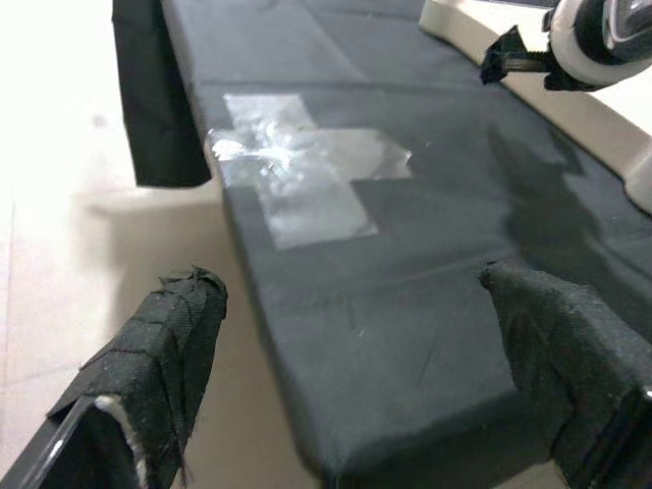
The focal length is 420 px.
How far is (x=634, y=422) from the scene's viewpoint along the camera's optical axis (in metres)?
0.06

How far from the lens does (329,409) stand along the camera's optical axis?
7.12 inches

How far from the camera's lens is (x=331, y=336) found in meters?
0.21

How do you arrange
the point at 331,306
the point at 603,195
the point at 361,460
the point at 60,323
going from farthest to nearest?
the point at 60,323 > the point at 603,195 > the point at 331,306 > the point at 361,460

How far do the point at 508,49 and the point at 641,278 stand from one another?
20.4 centimetres

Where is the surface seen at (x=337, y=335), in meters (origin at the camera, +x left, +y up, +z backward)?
(-0.005, -0.045, -0.207)

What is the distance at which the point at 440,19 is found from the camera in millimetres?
512

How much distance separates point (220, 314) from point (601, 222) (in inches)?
13.14

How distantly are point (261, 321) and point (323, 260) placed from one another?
0.176 feet

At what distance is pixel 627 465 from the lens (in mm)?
62

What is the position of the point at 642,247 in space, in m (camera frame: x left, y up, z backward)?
(-0.242, 0.000, -0.311)

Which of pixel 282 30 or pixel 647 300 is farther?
pixel 282 30

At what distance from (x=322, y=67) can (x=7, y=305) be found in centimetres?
80.9

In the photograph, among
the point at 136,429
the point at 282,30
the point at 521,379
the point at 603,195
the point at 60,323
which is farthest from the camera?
the point at 60,323

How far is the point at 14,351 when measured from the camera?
2.519ft

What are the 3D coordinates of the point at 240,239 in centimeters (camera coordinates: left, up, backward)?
(5.0, 0.4, -24.1)

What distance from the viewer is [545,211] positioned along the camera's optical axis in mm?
317

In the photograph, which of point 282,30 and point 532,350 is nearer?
point 532,350

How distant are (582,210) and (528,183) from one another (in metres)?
0.05

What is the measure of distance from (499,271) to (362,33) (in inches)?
19.28

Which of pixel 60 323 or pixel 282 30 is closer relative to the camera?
pixel 282 30

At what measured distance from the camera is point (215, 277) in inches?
3.90

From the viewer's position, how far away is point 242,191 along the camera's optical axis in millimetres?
270
